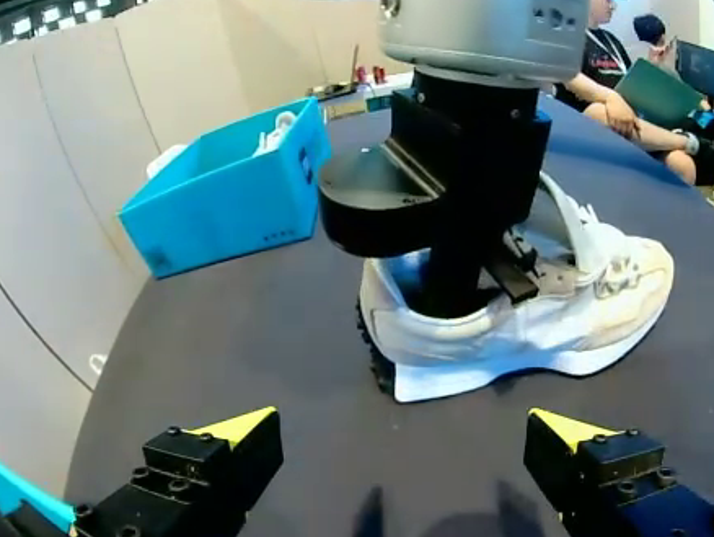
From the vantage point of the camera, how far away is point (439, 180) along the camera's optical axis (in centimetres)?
15.2

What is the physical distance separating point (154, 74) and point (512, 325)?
2708 mm

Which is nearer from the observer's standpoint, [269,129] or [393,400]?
[393,400]

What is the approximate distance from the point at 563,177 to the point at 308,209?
0.400 metres

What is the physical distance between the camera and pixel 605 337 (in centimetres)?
20.9

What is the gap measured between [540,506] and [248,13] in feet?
9.414

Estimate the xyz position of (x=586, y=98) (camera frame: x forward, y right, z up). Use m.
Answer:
(0.894, 0.764, 0.608)

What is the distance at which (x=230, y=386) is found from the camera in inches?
12.66

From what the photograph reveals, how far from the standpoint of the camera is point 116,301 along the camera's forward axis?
1.621 meters

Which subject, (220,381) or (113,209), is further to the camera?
(113,209)

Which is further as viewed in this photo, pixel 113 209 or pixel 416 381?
pixel 113 209

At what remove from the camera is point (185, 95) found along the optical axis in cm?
208.2

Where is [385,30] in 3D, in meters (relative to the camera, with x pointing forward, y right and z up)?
(0.123, 0.008, 0.103)

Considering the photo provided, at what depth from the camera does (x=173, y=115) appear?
2.098 m

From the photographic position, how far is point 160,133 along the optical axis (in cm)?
209.3

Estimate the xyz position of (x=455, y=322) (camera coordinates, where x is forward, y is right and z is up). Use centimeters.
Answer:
(21.0, 6.2, -3.4)

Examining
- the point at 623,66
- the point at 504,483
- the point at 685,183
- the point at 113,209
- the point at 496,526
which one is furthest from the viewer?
the point at 113,209

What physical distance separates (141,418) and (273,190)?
329 mm

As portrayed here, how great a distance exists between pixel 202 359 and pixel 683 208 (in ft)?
2.256

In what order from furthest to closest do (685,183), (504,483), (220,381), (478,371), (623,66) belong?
(623,66)
(685,183)
(220,381)
(478,371)
(504,483)

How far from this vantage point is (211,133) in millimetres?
729

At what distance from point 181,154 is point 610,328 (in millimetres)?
785

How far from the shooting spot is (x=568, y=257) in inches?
8.04
